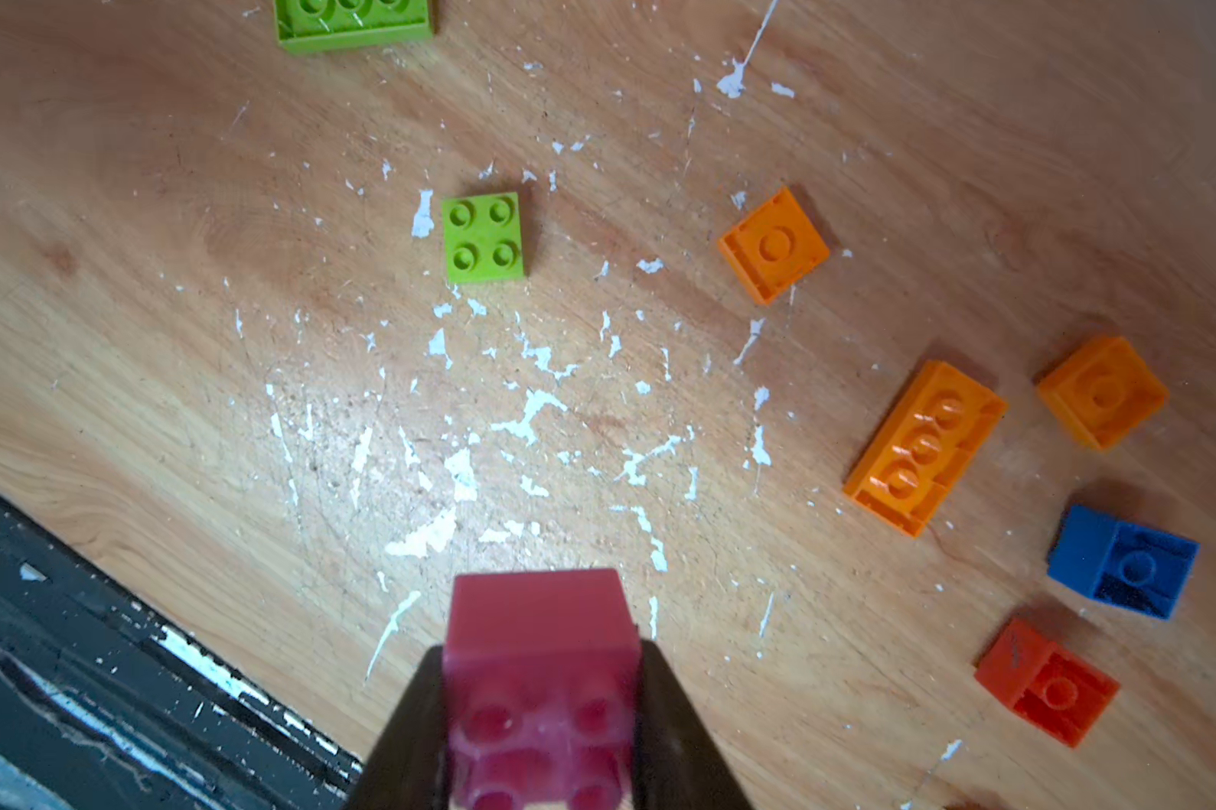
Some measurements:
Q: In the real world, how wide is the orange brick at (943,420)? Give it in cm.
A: 3.7 centimeters wide.
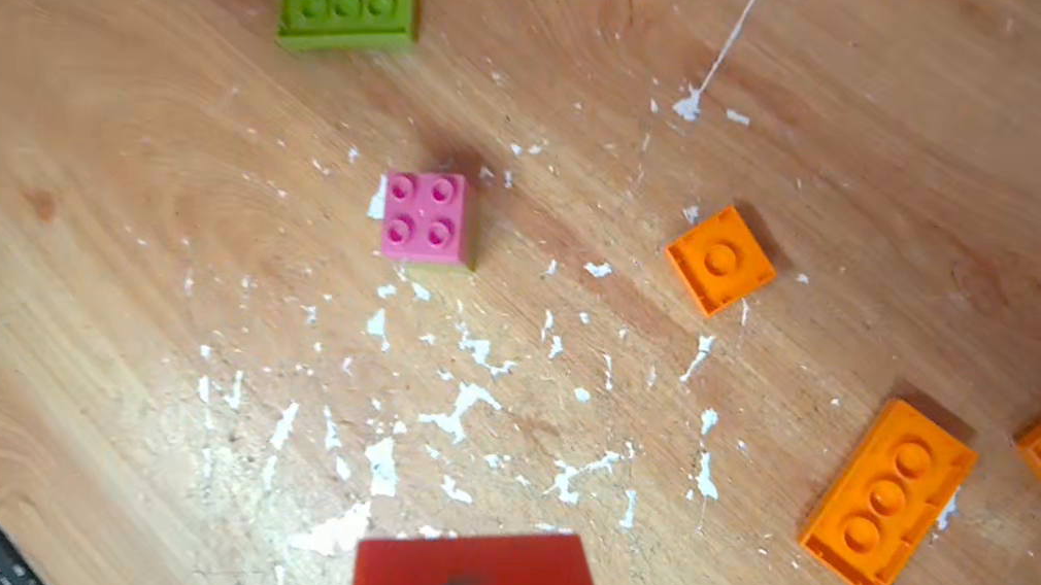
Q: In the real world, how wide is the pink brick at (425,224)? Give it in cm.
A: 3.3 centimeters wide.
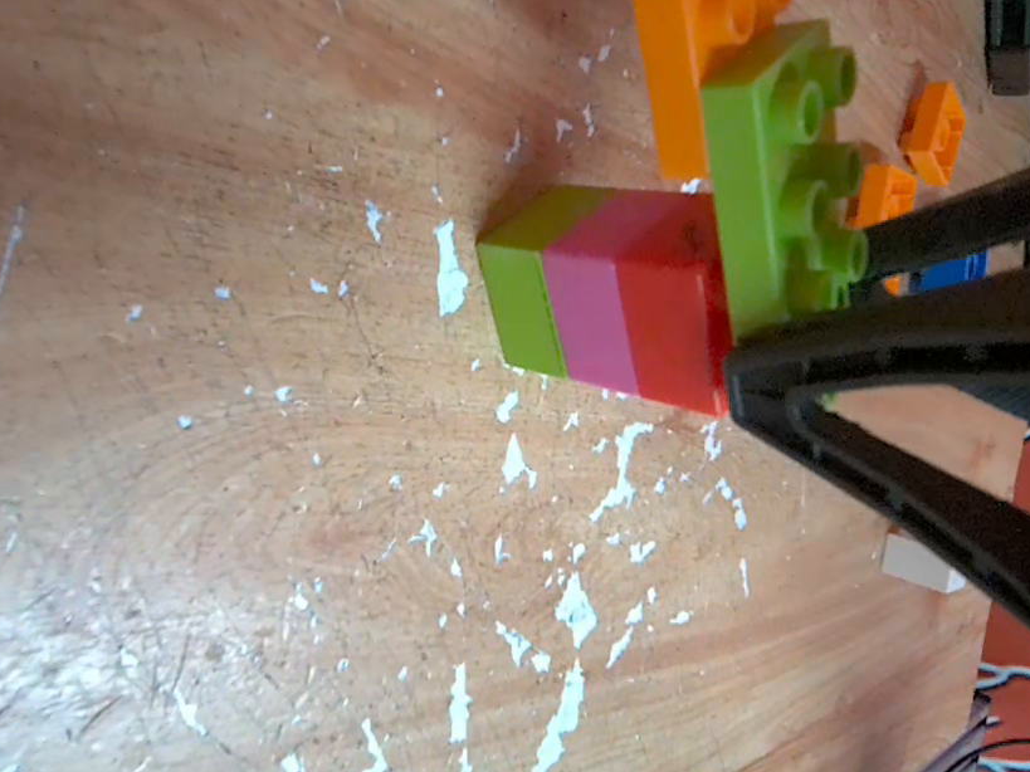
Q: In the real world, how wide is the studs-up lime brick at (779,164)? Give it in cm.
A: 2.7 centimeters wide.
